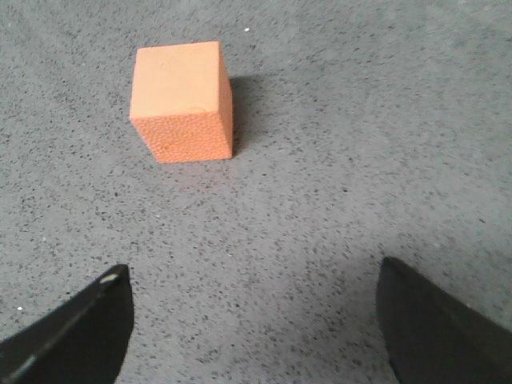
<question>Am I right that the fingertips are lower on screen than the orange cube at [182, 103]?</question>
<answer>Yes.</answer>
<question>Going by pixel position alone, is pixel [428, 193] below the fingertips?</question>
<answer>No.</answer>
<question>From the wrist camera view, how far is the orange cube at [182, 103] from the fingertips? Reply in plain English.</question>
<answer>About 6.8 in straight-line.</answer>
